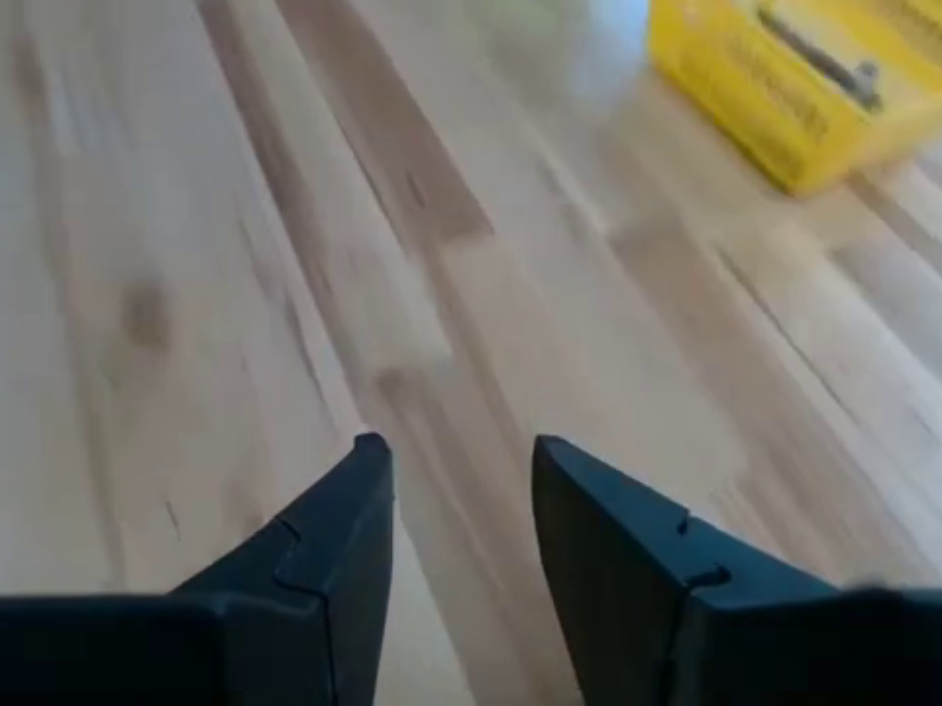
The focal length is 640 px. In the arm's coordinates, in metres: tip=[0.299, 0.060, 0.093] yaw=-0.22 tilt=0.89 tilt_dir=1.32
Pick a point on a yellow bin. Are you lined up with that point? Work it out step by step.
Yellow bin: at (842, 110)
Where the gripper would land if lowered straight down: (431, 586)
Gap right in the image ≈ 0.169 m
Gap up in the image ≈ 0.180 m
Image right, in the arm's axes = (cos(yaw), sin(yaw)) = (cos(-0.22), sin(-0.22)) = (0.976, -0.218)
Image up, in the arm's axes = (-sin(yaw), cos(yaw)) = (0.218, 0.976)
Move = gap right * image right + gap up * image up = 0.169 * (0.976, -0.218) + 0.180 * (0.218, 0.976) = (0.204, 0.139) m
Target = tip + move = (0.299, 0.060) + (0.204, 0.139) = (0.503, 0.199) m
Distance to move = sqrt(0.204^2 + 0.139^2) = 0.247 m
Lined up (within 0.02 m)? 0.247 >= 0.02, so no
